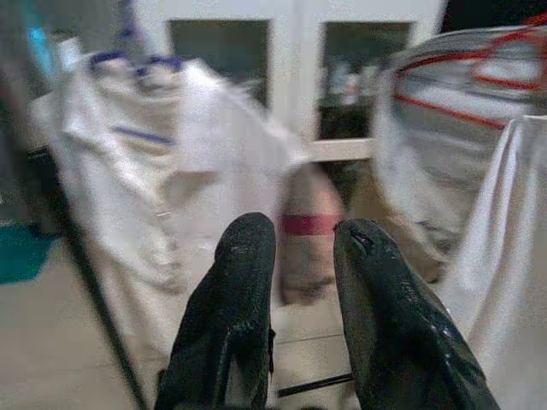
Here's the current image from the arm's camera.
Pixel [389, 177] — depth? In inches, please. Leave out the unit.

19.7

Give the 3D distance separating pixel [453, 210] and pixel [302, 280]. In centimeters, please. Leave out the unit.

38.2

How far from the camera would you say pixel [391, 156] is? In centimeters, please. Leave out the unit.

52.5

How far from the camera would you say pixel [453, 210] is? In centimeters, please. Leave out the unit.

58.6

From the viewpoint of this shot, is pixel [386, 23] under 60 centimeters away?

Nope.

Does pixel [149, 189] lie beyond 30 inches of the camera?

Nope.

